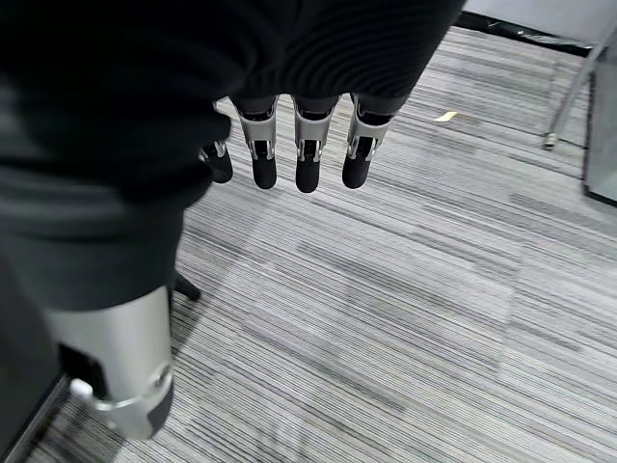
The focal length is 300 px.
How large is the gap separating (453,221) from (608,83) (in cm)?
54.6

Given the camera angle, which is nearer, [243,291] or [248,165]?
[243,291]

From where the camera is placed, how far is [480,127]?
0.772 meters

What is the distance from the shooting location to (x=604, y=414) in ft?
1.628

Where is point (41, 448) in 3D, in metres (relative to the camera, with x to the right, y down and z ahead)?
(-0.446, 0.357, 0.536)

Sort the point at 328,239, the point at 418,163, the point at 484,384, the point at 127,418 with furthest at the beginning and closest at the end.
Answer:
1. the point at 418,163
2. the point at 328,239
3. the point at 484,384
4. the point at 127,418

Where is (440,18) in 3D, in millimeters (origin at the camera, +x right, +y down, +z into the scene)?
(35, -55, 73)

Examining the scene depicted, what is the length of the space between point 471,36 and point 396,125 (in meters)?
0.443

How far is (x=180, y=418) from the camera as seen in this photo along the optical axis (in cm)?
53.9

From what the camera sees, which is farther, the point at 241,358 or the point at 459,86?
the point at 459,86

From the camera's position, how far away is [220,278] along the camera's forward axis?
64.8cm

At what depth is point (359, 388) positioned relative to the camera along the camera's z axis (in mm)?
537

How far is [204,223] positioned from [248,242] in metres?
0.120

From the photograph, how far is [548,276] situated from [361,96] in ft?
2.302

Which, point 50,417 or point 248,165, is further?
point 248,165

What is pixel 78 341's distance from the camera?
61 millimetres

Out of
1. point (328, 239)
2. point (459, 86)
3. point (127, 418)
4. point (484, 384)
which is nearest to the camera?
point (127, 418)

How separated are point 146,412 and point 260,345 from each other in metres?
0.527

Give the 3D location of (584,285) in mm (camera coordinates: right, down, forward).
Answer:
(566, 74, 589)

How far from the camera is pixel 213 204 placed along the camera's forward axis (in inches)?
28.85

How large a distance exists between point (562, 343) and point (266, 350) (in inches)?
21.13

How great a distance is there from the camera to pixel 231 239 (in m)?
0.688

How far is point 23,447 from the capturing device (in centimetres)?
32.8
